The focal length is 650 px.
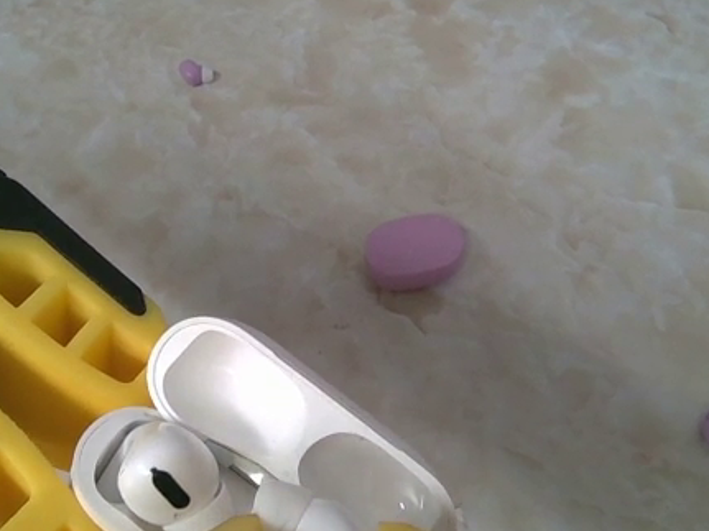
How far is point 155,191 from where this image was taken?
0.452 m

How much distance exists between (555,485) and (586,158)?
224 millimetres

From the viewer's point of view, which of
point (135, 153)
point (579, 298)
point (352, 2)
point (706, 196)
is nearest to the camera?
point (579, 298)

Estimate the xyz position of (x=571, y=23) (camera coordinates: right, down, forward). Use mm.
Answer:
(166, -185, 518)

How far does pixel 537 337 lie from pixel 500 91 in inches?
7.81

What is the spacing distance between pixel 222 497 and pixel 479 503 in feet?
0.853

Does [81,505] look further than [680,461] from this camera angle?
No

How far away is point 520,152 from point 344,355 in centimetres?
19.1

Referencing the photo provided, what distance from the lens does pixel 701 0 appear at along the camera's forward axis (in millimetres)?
524

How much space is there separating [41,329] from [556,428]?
0.983 ft

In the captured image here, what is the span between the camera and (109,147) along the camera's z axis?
1.564 feet

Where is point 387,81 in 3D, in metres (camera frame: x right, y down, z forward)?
(0.024, -0.137, 0.497)

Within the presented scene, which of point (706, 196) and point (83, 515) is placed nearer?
point (83, 515)

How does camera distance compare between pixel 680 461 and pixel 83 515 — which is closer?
pixel 83 515

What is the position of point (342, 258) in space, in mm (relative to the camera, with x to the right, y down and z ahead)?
(-8, -4, 415)

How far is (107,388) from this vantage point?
0.371ft

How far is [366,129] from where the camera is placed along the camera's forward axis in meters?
0.472

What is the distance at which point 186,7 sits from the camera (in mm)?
556

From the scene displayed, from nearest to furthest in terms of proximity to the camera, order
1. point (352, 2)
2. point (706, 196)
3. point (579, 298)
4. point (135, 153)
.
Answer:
point (579, 298)
point (706, 196)
point (135, 153)
point (352, 2)

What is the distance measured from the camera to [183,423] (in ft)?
0.355

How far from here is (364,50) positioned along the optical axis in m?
0.516

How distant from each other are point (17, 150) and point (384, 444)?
0.470m

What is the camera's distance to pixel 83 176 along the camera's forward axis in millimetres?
463
